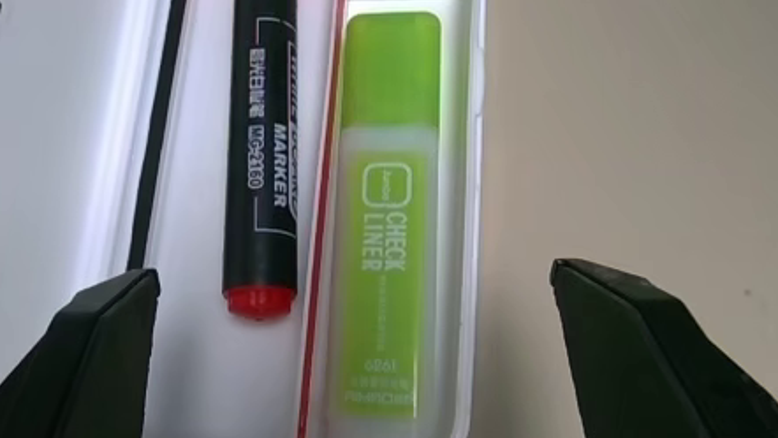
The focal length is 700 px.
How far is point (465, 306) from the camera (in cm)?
16.5
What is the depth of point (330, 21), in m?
0.195
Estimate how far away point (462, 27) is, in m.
0.190
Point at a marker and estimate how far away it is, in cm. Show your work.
Pixel: (259, 241)
Endpoints: (231, 106), (296, 106)
Size in pixels = 296 − 231 = 65 px
True size ≈ 1.7 cm
Depth = focal length × true size ÷ size in pixels = 700 × 1.7 ÷ 65 = 18.3 cm
